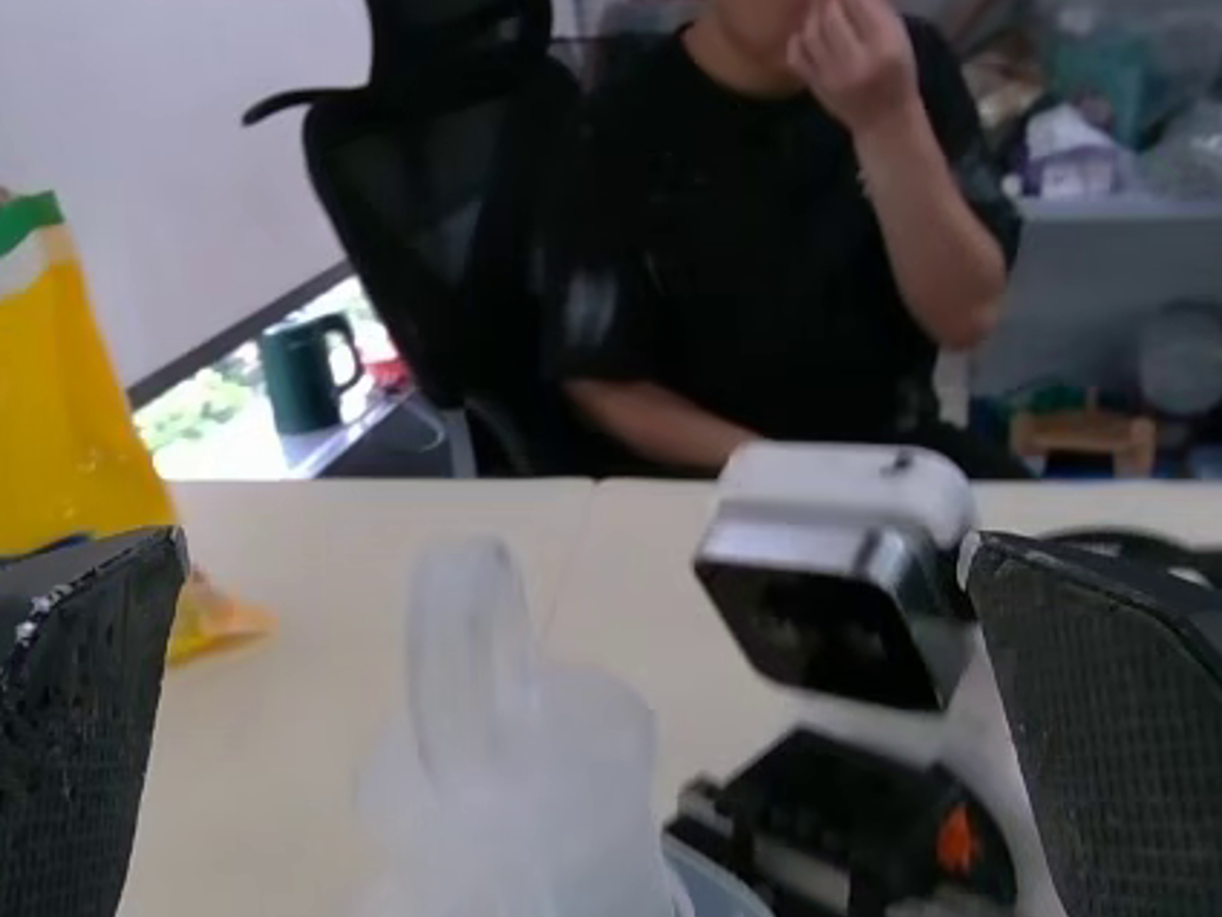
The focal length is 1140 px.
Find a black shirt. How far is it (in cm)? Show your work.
Location: (716, 249)
Opposite edges: (562, 191), (894, 287)
Span in the image = √((894 − 562)² + (287 − 191)²) = 346 px
Real span ≈ 31.1 cm
Depth = focal length × real span ÷ span in the image = 1140 × 31.1 ÷ 346 = 102.5 cm
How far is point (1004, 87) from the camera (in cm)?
141.5
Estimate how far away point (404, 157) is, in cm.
110.1
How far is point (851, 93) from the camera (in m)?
0.856
